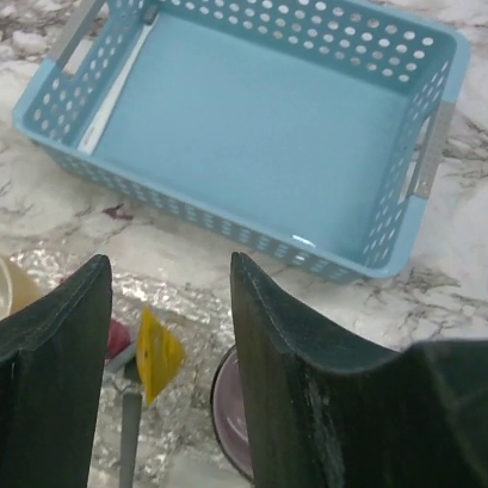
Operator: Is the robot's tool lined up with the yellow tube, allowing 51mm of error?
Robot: No.
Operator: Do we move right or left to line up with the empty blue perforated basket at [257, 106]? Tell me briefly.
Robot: From what I can see, right.
